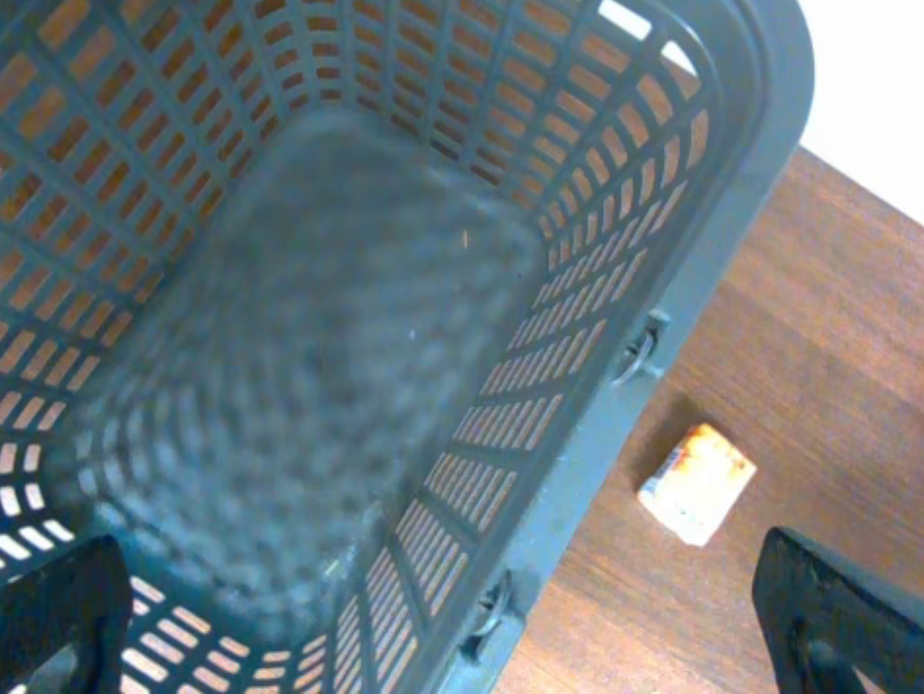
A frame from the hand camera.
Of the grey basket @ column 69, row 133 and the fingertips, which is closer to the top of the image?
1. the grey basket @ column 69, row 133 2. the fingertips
1
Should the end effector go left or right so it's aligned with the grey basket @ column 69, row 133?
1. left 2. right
1
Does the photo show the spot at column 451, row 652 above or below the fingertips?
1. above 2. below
2
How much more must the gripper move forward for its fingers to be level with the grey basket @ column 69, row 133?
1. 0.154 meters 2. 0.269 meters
2
